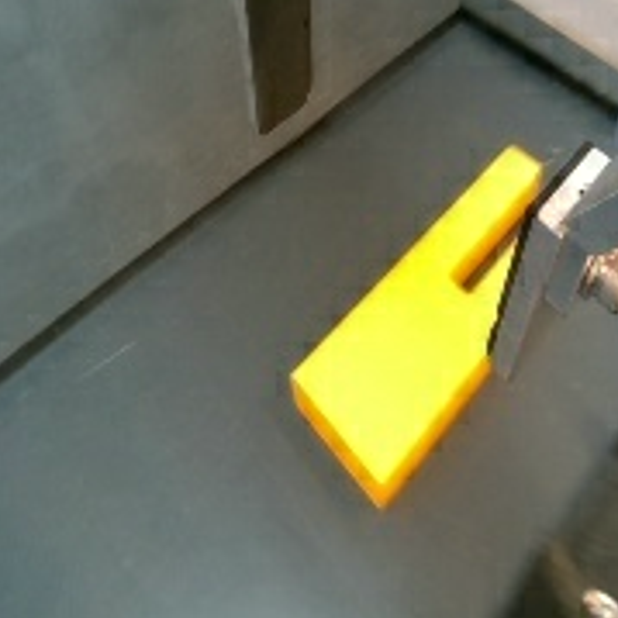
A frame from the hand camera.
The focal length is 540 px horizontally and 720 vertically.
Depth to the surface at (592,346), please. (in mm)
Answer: That's 237 millimetres.
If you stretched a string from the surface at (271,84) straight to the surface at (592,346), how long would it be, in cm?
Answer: Around 17 centimetres, point to point.
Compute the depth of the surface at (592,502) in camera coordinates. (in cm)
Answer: Its depth is about 20 centimetres.
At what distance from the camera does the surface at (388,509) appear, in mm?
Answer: It's roughly 213 millimetres from the lens.
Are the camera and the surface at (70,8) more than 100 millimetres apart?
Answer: Yes.
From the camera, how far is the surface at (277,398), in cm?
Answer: Roughly 24 centimetres.
